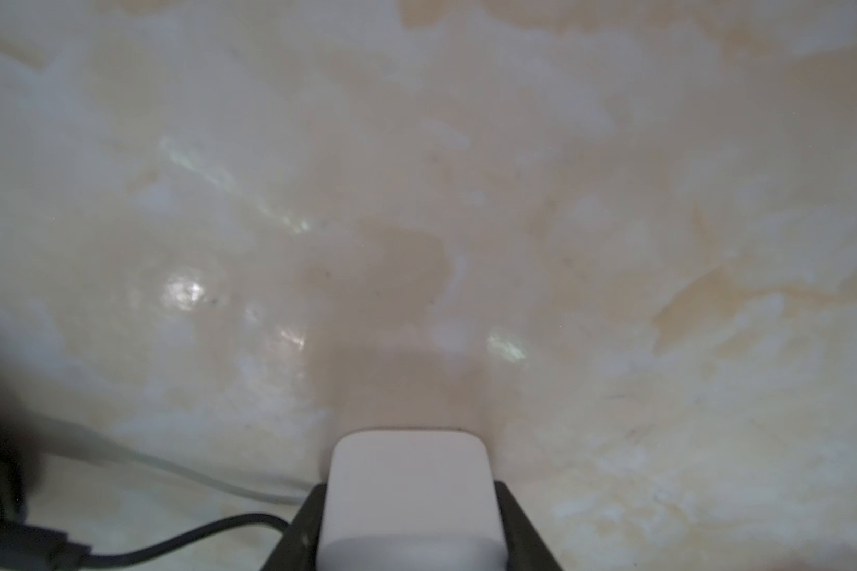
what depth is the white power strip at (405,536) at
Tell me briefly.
Its depth is about 2.7 in.
